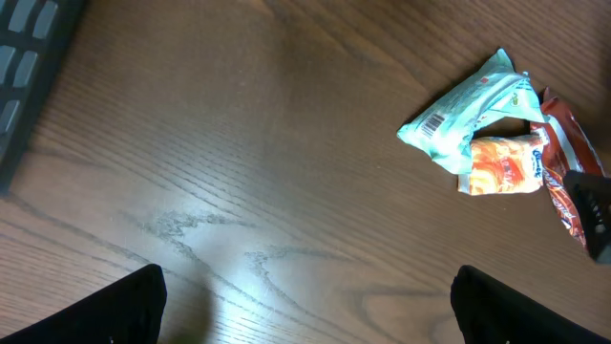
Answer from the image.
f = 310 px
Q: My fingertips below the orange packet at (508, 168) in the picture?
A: Yes.
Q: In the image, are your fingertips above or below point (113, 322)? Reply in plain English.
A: The fingertips appear above point (113, 322) in the image.
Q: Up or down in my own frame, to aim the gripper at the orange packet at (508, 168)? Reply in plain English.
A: In the gripper frame, the vertical direction toward the orange packet at (508, 168) is down.
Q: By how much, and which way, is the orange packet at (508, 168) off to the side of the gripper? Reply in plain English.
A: Estimate: 18.9cm right.
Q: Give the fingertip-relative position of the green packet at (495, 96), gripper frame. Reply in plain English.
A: The green packet at (495, 96) is 15.9cm right, 1.6cm up and 19.3cm forward.
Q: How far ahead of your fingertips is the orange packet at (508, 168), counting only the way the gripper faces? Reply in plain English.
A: Roughly 19.2cm ahead of the tips.
